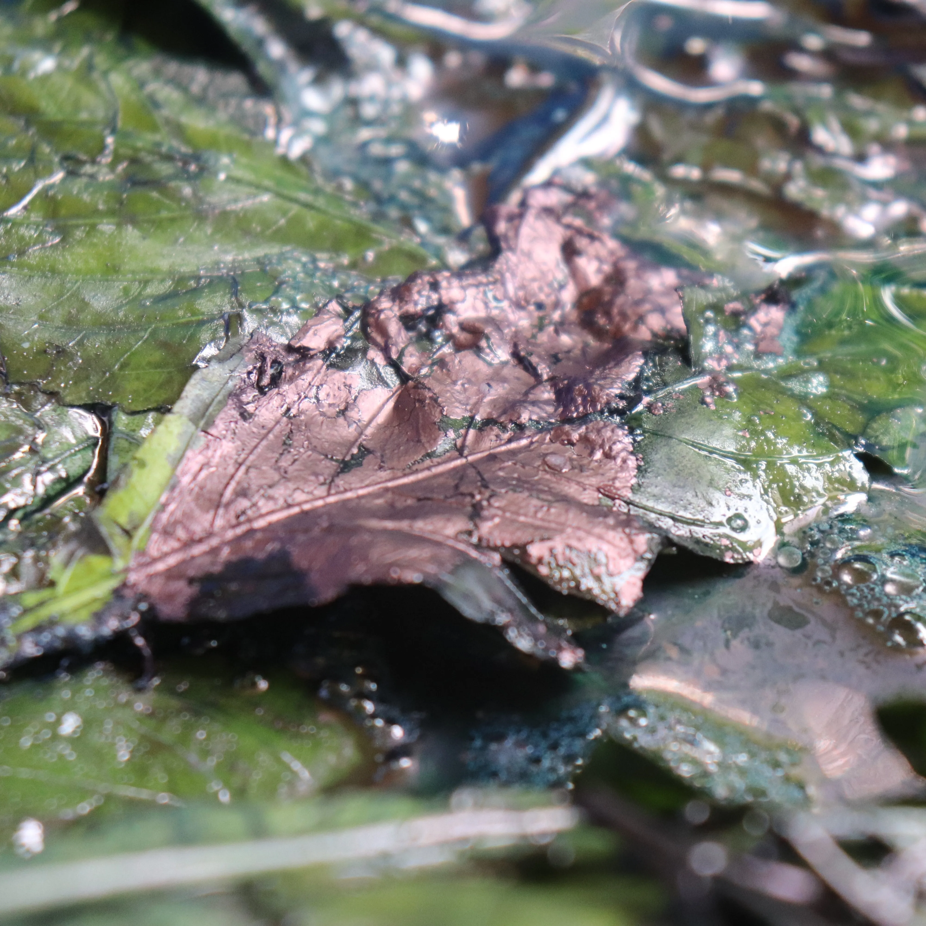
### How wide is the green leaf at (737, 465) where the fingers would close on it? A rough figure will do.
0.02 m

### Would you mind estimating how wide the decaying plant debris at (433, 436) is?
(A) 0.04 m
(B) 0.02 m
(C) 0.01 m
A

